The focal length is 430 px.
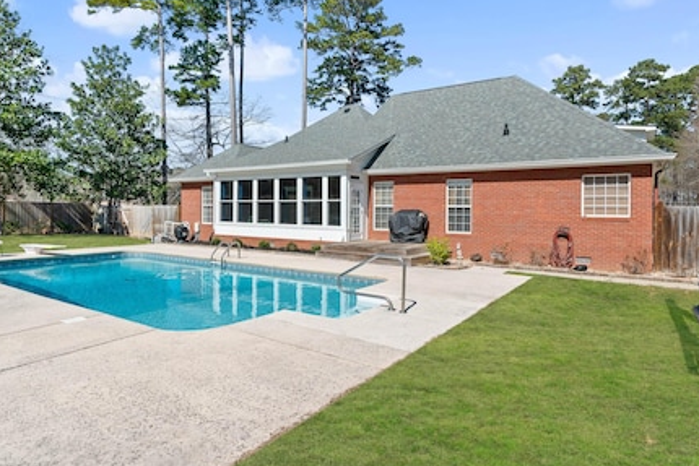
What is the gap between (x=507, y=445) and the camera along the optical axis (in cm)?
339

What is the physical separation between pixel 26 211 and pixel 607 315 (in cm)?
2932

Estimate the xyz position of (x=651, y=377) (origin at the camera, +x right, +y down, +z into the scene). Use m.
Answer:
(3.32, 1.57, 4.81)

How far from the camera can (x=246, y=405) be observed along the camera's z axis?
4.14 metres

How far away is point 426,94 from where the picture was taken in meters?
18.3

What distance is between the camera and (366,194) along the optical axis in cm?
1676

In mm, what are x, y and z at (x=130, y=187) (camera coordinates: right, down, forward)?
(-13278, -2860, 26506)

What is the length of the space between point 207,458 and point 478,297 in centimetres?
666

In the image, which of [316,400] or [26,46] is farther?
[26,46]

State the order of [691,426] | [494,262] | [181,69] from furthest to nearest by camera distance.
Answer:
1. [181,69]
2. [494,262]
3. [691,426]

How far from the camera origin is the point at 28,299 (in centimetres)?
856

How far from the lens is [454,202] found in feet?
48.5

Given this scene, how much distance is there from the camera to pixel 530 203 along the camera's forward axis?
13277mm

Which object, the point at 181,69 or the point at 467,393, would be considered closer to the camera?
the point at 467,393

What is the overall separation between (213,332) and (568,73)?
44.4 metres

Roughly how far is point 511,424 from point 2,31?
3011 centimetres

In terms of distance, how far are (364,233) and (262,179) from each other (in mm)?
5383

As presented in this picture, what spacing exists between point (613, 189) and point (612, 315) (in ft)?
19.6

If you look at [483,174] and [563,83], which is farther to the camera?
[563,83]

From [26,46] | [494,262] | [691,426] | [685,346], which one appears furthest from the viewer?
[26,46]

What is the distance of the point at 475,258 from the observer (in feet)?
46.7

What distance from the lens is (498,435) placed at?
11.6ft

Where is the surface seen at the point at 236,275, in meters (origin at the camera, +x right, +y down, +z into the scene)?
(-3.54, 1.28, 13.83)
